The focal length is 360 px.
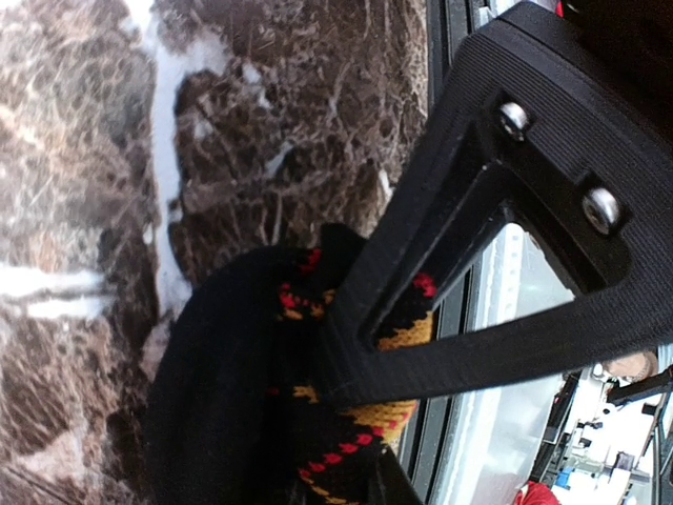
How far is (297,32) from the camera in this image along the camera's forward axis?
0.084 m

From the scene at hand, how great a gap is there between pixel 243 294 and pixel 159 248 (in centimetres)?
2.0

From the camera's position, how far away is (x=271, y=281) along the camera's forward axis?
8.0 cm

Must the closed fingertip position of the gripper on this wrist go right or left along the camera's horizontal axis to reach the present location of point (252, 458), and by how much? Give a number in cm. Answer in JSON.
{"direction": "left", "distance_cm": 1.8}

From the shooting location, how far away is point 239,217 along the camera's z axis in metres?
0.080

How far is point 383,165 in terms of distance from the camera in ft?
0.372

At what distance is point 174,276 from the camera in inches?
2.76

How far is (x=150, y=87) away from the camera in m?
0.061

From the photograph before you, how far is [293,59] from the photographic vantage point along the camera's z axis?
0.085 metres

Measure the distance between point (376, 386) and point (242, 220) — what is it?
1.82 inches

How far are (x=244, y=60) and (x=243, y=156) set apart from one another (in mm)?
23

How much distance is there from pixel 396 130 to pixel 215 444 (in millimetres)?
107

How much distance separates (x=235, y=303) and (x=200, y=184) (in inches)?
1.03

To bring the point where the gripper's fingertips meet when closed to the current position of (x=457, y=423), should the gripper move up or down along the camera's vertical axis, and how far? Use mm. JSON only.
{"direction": "down", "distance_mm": 46}

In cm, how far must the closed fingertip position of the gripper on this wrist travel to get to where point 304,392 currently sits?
3.3

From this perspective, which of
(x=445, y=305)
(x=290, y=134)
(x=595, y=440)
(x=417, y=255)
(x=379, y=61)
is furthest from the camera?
(x=595, y=440)

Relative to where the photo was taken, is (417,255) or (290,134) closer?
(417,255)

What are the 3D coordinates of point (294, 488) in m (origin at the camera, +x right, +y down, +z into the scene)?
(-0.007, 0.047, 0.062)

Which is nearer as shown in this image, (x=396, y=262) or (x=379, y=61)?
(x=396, y=262)

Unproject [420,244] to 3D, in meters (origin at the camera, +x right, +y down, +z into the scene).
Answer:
(0.017, -0.002, 0.065)

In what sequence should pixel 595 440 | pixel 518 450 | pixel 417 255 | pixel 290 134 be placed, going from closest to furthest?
pixel 417 255 < pixel 290 134 < pixel 518 450 < pixel 595 440

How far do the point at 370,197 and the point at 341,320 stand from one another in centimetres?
5.1

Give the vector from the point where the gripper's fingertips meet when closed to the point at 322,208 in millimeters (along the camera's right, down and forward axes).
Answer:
(-4, -64, 7)

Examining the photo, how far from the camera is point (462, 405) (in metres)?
0.184

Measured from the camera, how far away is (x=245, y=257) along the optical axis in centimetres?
8.0

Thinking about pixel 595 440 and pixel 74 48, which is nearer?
pixel 74 48

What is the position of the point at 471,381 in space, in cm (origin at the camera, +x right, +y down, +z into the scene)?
(2.3, 2.1, 5.3)
